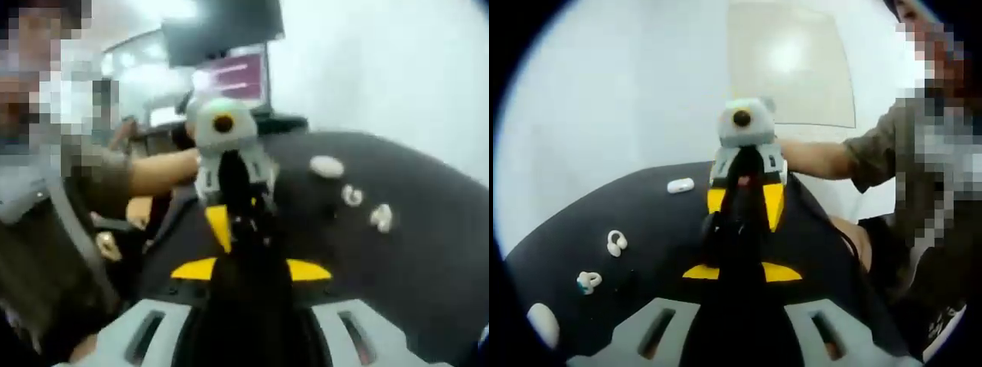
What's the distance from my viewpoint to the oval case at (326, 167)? The camera's distance to the oval case at (326, 167) comes out to 10.7 inches.
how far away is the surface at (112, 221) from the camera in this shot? The surface at (112, 221) is at a depth of 17.4 inches.
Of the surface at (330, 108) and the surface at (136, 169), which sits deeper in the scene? Comparing the surface at (330, 108) with the surface at (136, 169), the object at greater depth is the surface at (330, 108).
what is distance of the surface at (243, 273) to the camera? In this image, the depth of the surface at (243, 273) is roughly 5.3 inches.
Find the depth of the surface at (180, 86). The surface at (180, 86) appears at a camera distance of 86.8 inches.
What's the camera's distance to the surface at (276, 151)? The distance between the lens and the surface at (276, 151) is 18.0 inches.
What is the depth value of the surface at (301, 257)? The distance from the camera to the surface at (301, 257) is 5.6 inches.
